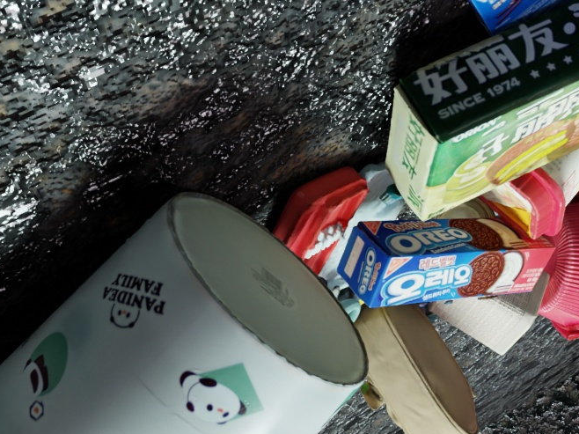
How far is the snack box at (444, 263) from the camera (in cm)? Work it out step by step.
Endpoints: (338, 264), (552, 254)
Physical size: about 19.4 cm
Apparent size = sqrt((552 - 338)^2 + (264 - 254)^2) = 214 px
Focal length: about 810 px
Depth = focal length * physical size / apparent size = 810 * 19.4 / 214 = 73.4 cm
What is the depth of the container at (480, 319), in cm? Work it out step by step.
Endpoints: (429, 310), (548, 278)
Physical size: about 15.0 cm
Apparent size = sqrt((548 - 429)^2 + (310 - 278)^2) = 123 px
Depth = focal length * physical size / apparent size = 810 * 15.0 / 123 = 98.8 cm
